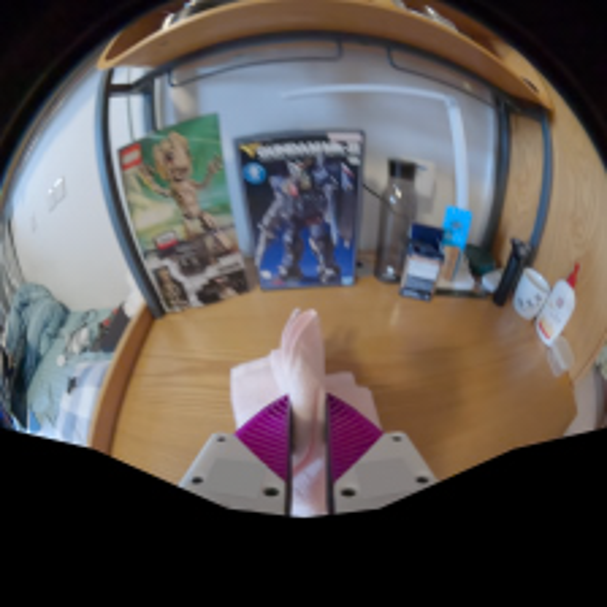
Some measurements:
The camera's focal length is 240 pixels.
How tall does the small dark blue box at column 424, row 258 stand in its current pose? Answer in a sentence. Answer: It stands 5.4 inches high.
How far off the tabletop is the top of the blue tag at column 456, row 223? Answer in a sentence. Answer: Its top is 7.3 inches up.
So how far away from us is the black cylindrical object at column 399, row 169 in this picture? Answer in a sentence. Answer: I'd estimate 13.5 inches.
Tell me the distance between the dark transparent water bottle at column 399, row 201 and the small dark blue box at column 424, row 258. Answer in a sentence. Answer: My estimate is 4.4 inches.
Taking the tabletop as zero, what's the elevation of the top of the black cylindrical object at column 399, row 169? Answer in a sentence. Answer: Its top is 10.0 inches up.
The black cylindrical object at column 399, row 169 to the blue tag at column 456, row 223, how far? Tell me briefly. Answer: About 5.9 inches apart.
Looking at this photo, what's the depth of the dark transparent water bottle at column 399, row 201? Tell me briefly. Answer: About 14.7 inches.
